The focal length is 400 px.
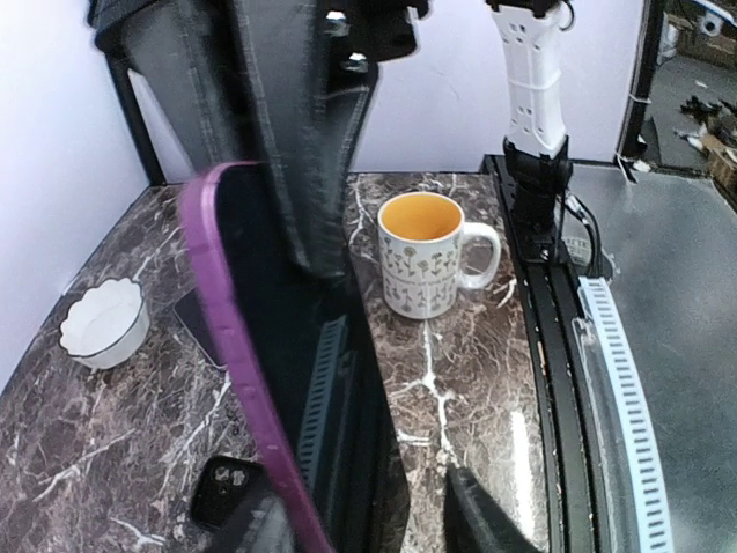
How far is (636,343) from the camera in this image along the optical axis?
1.281ft

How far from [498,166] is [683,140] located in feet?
10.682

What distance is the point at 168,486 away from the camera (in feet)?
1.045

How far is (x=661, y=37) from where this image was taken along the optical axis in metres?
0.471

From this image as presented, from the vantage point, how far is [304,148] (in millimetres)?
81

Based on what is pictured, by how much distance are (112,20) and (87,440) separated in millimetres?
455

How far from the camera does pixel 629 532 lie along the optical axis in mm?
247

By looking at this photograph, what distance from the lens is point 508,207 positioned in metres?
0.575

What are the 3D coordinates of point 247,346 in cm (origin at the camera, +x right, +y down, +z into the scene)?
(-2.2, 1.3, 6.9)

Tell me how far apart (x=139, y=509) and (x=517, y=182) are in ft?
1.938

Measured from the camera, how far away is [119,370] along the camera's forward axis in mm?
422

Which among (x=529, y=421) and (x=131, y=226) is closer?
(x=529, y=421)

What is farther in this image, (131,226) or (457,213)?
(131,226)

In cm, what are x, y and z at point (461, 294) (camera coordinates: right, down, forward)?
(11.2, 2.2, 47.4)

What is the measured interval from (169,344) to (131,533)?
0.781 ft

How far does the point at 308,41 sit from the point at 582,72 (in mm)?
710

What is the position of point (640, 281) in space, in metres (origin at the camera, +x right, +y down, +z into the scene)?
(0.372, 0.007, 0.457)

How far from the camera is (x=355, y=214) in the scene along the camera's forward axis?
60.8cm

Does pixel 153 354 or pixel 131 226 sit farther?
pixel 131 226

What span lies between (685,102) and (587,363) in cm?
492.1

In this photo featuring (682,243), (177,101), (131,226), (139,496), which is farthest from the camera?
(131,226)

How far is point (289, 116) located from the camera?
79mm

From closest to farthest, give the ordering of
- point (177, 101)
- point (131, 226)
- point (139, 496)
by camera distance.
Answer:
point (177, 101) < point (139, 496) < point (131, 226)
